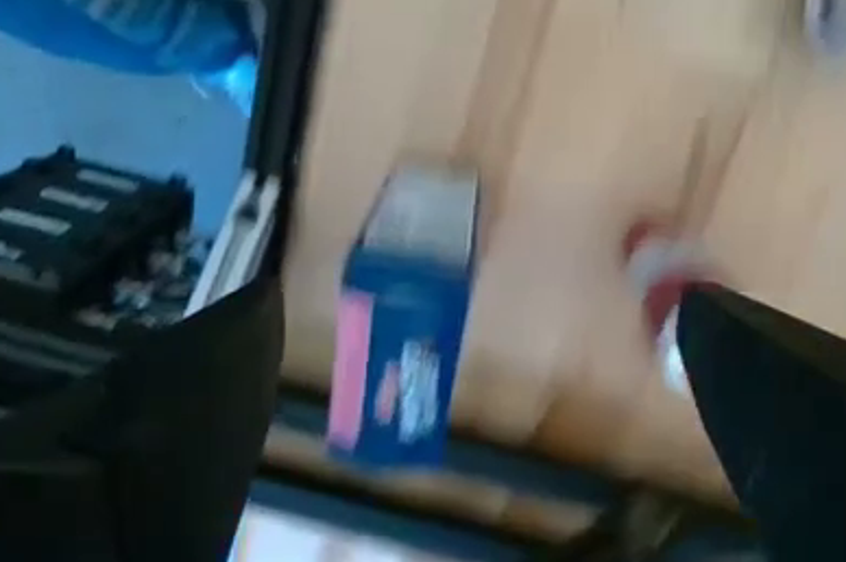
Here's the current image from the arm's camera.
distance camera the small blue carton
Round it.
~0.22 metres
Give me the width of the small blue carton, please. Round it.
~0.04 metres
